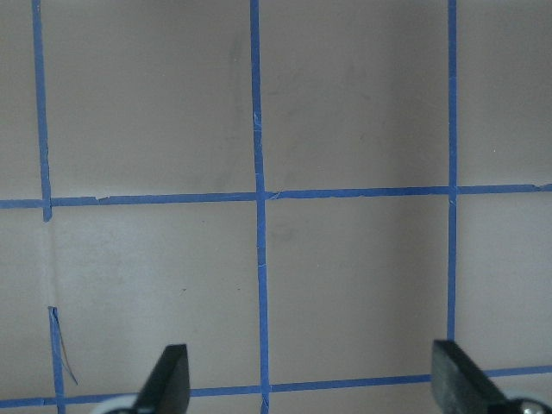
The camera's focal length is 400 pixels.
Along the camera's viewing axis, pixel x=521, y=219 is 0.506 m out.
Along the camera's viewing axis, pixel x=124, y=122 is 0.458 m out.
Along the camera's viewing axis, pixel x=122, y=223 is 0.467 m out.
